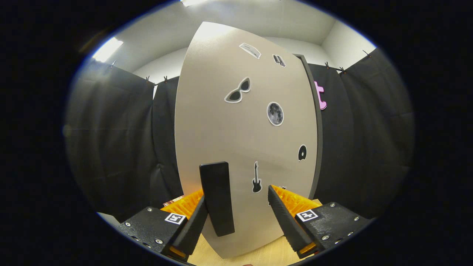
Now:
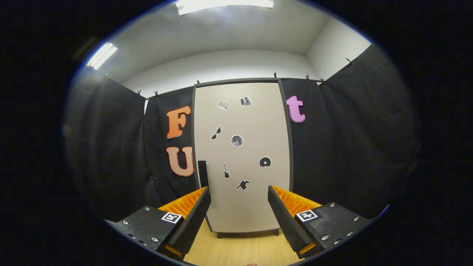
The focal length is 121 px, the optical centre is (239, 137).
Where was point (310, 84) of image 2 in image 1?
[330, 72]
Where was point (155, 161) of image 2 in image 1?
[163, 148]
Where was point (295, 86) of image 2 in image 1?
[315, 72]
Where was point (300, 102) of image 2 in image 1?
[321, 89]
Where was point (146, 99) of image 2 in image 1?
[155, 84]
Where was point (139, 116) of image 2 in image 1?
[147, 101]
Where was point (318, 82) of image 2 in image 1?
[338, 71]
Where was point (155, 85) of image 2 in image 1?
[166, 71]
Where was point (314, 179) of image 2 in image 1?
[333, 174]
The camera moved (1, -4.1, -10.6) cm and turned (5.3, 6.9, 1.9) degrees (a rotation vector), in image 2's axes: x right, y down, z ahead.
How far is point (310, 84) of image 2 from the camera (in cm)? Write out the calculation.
Same point in image 1: (330, 72)
Lens distortion: too large to triangulate
Depth by eye ~ 102.0 cm
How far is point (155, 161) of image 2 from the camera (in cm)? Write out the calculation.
Same point in image 1: (163, 148)
Lens distortion: too large to triangulate
Depth by eye ~ 93.7 cm
